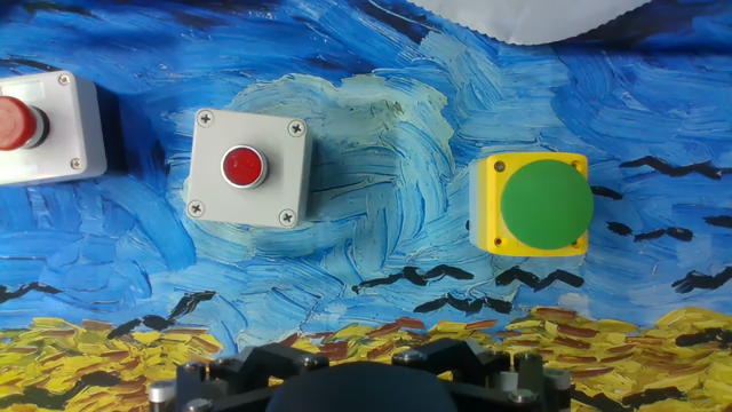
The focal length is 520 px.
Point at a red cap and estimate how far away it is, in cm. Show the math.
Pixel: (18, 125)
Endpoints: (18, 100), (18, 148)
Size in the image = 148 − 100 = 48 px
Real size ≈ 3.0 cm
Depth = focal length × real size ÷ size in the image = 520 × 3.0 ÷ 48 = 32.5 cm
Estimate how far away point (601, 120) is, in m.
0.428
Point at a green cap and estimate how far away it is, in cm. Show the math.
Pixel: (547, 205)
Endpoints: (501, 204), (593, 204)
Size in the image = 593 − 501 = 92 px
Real size ≈ 6.0 cm
Depth = focal length × real size ÷ size in the image = 520 × 6.0 ÷ 92 = 33.9 cm
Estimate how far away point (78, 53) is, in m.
0.418
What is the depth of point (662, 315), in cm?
42.9
